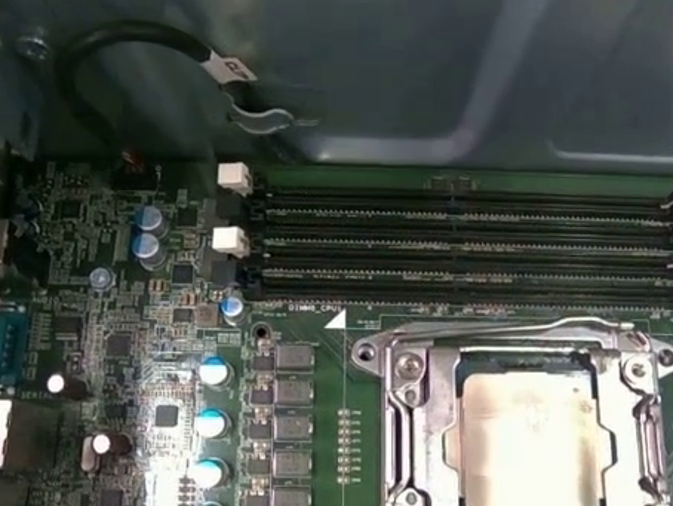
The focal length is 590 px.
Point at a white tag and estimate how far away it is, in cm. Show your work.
Pixel: (226, 66)
Edges: (209, 56), (242, 82)
Size in the image = sqrt((242 - 209)**2 + (82 - 56)**2) = 42 px
Real size ~ 1.1 cm
Distance = focal length * real size / size in the image = 590 * 1.1 / 42 = 15.5 cm
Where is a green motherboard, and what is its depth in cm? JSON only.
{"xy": [166, 416], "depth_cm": 17.5}
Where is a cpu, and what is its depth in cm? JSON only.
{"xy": [531, 441], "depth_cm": 17.0}
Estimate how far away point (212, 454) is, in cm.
17.4
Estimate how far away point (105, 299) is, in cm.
18.3
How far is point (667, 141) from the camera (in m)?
0.18
